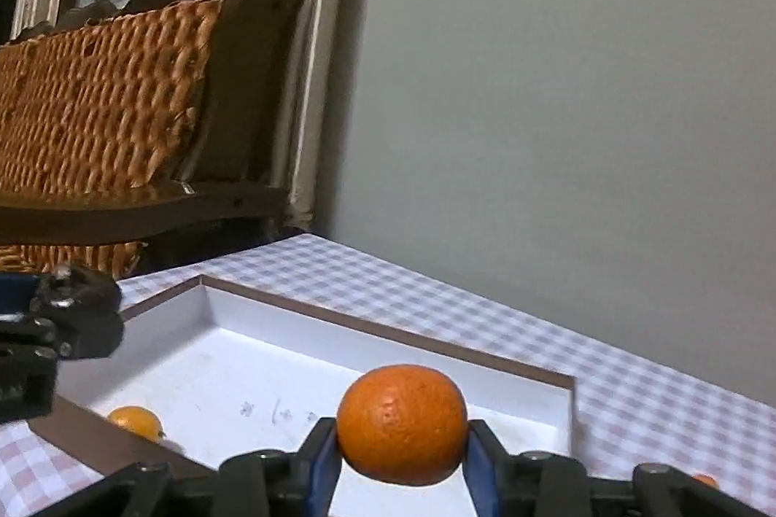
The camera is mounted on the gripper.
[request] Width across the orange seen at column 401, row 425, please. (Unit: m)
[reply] approximately 0.033 m
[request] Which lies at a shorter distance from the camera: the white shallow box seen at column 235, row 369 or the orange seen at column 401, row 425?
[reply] the orange
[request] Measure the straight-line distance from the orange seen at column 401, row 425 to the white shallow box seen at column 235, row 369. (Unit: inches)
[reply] approximately 12.3 in
